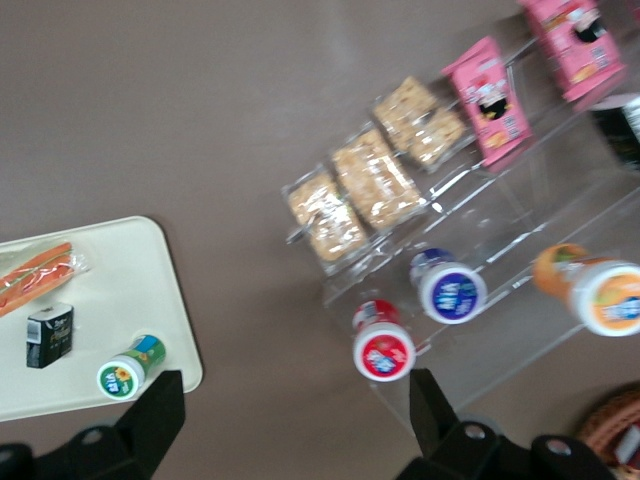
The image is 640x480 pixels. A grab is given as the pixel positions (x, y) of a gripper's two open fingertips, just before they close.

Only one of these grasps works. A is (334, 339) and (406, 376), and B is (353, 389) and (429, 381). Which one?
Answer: A

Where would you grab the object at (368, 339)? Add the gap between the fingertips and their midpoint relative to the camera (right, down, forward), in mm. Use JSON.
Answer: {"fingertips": [[343, 346], [420, 333]], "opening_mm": 78, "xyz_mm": [58, 100, 387]}

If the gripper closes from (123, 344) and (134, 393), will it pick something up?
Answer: Yes

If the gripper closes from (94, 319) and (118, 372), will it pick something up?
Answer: No

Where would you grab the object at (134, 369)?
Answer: [[108, 350], [149, 386]]

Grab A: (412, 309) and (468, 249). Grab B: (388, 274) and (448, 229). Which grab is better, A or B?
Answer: A

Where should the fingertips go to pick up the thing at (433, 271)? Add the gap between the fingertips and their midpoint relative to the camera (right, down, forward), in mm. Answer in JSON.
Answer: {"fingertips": [[413, 308], [478, 261]], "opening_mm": 76, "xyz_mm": [117, 43, 373]}

